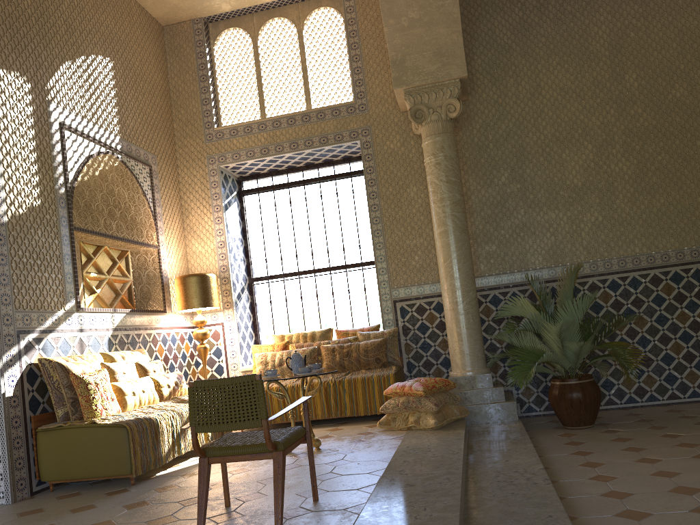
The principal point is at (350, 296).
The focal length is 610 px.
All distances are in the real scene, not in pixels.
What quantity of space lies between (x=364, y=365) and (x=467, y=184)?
12.2ft

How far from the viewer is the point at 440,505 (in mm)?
4796

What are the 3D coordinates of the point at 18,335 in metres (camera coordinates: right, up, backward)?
(-3.93, -0.47, -7.18)

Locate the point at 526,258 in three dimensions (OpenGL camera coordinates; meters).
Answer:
(3.09, 0.66, -10.57)

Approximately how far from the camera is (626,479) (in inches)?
241

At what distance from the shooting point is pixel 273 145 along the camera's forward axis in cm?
1156

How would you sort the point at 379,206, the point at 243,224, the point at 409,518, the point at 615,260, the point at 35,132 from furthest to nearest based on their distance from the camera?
the point at 243,224 → the point at 379,206 → the point at 615,260 → the point at 35,132 → the point at 409,518

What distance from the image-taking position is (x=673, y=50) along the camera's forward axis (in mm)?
10218

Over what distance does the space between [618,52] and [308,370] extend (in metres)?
7.78

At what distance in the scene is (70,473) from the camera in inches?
275

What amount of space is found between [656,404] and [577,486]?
15.9 ft

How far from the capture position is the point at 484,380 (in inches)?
381

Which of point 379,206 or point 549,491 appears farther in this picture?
point 379,206

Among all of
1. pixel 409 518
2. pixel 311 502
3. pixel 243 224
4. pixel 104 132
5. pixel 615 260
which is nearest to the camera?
pixel 409 518

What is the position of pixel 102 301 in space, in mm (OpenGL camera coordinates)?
(-3830, -74, -9355)

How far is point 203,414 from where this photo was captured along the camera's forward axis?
4.79 meters

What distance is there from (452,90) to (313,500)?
716 cm

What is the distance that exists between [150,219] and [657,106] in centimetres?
890

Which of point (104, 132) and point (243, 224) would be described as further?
point (243, 224)

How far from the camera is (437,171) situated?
394 inches

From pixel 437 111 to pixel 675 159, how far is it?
4065mm

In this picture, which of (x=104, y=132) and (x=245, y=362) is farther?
(x=245, y=362)

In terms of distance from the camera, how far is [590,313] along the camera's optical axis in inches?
406
